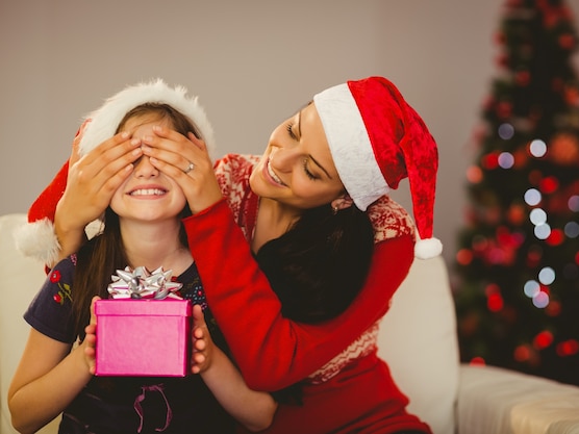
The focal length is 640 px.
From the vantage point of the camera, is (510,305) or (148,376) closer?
(148,376)

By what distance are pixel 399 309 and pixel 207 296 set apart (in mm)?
920

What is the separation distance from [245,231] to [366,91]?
503 millimetres

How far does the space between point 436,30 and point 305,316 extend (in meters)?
2.76

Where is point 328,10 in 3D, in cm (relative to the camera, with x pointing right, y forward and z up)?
(21, 348, 113)

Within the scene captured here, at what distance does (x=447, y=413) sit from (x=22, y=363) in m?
1.30

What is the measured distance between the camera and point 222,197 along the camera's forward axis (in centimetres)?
140

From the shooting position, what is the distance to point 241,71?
339cm

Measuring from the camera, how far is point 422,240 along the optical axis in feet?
5.06

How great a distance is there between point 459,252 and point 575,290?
1.92 feet

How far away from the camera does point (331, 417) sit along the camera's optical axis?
64.6 inches

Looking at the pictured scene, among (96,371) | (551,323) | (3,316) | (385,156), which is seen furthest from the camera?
(551,323)

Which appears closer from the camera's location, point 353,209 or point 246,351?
point 246,351

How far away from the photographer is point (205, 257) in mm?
1356

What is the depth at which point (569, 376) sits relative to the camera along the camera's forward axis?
319 cm

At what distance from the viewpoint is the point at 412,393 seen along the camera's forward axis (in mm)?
2032

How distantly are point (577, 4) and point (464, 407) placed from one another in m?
3.07

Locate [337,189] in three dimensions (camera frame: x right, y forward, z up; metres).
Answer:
(0.12, 1.61, 0.07)

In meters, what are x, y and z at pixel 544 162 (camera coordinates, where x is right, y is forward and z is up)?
(1.25, 3.10, 0.27)

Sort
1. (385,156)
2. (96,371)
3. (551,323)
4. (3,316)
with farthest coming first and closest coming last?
(551,323) > (3,316) > (385,156) > (96,371)

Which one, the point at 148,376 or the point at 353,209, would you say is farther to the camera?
the point at 353,209

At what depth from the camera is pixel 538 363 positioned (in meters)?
3.16

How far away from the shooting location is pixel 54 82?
3.17 meters
